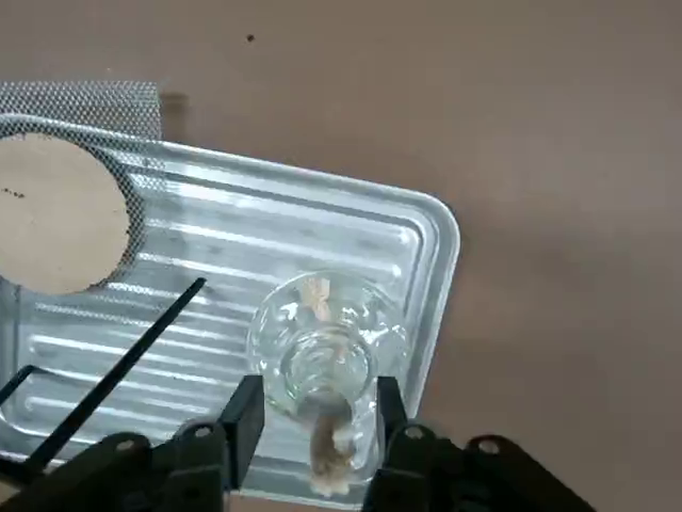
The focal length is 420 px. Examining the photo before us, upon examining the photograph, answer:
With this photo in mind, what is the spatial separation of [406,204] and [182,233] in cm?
12.3

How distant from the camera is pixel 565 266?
0.779 ft

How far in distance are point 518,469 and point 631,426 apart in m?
0.23

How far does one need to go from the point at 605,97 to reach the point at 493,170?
0.07 metres

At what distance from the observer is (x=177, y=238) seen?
227 mm

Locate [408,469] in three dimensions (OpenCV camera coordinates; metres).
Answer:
(0.014, 0.044, 0.087)

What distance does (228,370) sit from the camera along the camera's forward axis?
0.807ft

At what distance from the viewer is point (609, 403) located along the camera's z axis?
258mm

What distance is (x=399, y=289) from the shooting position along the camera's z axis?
235 mm

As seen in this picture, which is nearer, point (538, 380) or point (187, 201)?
point (187, 201)

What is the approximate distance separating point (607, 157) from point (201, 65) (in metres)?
0.22

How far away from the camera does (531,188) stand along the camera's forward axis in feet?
0.75

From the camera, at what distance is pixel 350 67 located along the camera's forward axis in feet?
0.70

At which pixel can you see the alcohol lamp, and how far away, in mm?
[325,341], 185 mm

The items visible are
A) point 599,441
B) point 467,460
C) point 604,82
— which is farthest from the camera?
point 599,441

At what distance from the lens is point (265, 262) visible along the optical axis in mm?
232

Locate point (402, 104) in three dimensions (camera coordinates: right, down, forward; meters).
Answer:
(0.031, -0.083, 0.217)

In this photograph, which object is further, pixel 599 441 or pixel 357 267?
pixel 599 441

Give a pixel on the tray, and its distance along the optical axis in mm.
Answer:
(435,267), 228 mm
